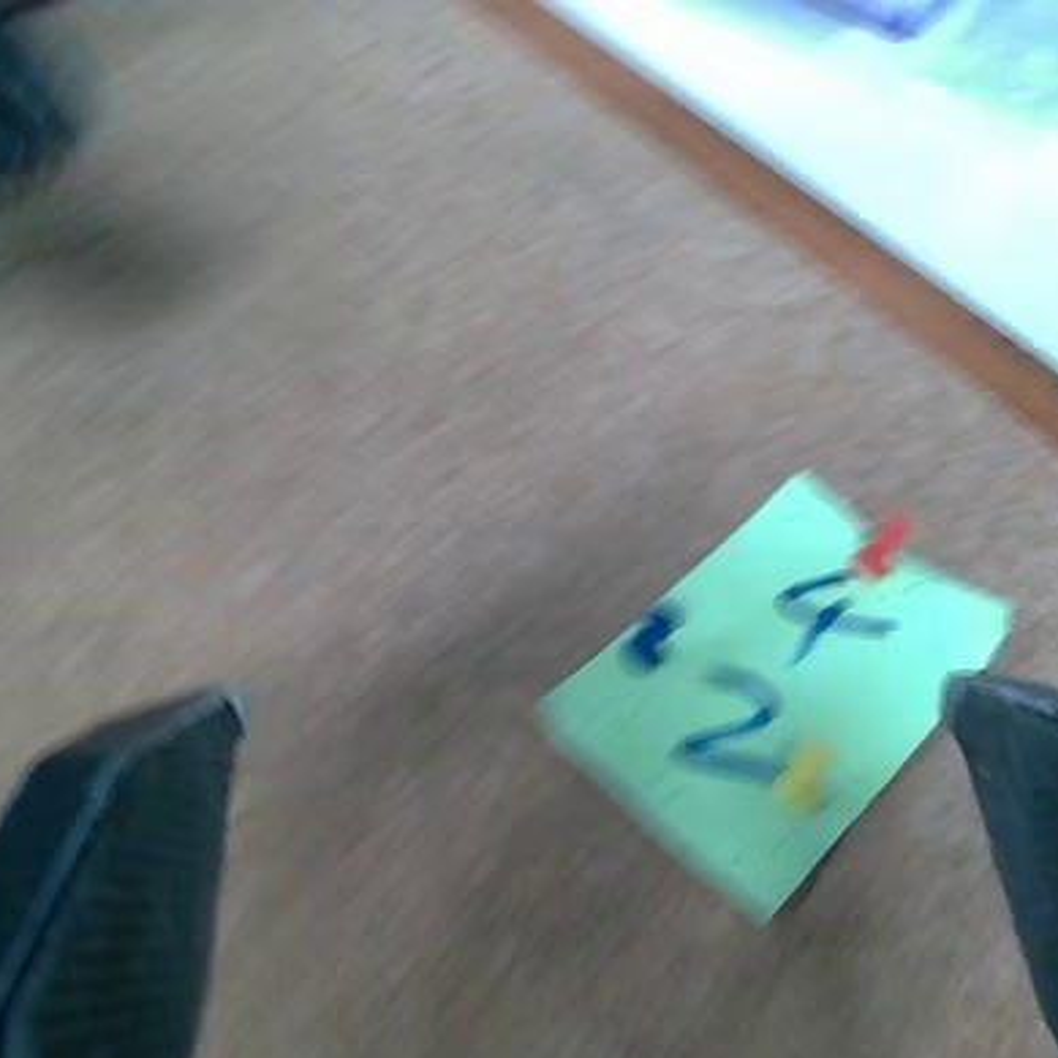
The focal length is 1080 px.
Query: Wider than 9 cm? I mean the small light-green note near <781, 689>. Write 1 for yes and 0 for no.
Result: 0
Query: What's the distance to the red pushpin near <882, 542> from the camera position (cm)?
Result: 20.9 cm.
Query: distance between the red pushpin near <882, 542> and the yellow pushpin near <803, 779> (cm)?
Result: 5.6 cm.
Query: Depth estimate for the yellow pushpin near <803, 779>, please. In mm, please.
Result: 181 mm.
